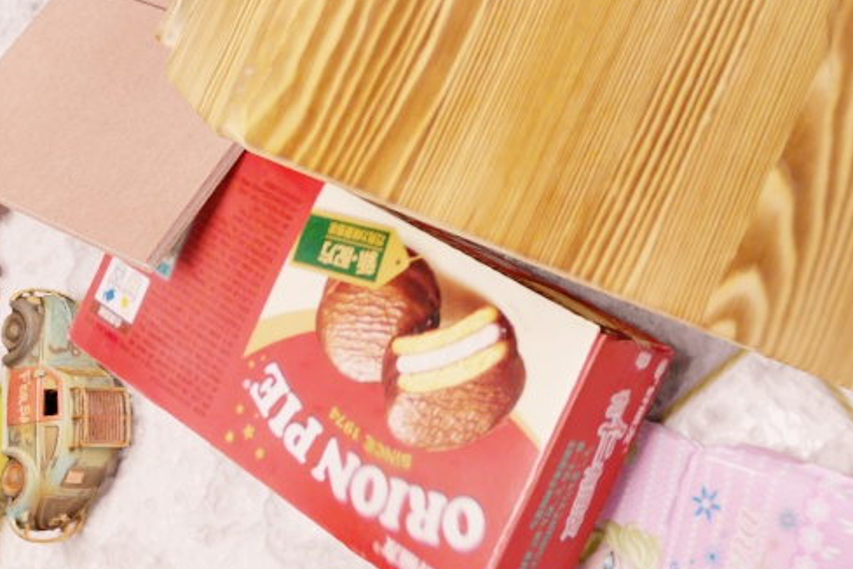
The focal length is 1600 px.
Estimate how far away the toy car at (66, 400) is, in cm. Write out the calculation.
Opposite edges: (54, 290), (58, 540)
Physical span ≈ 11.1 cm
Span in pixels = √((58 − 54)² + (540 − 290)²) = 250 px
Distance from the camera = focal length × physical span ÷ span in pixels = 1600 × 11.1 ÷ 250 = 71.0 cm
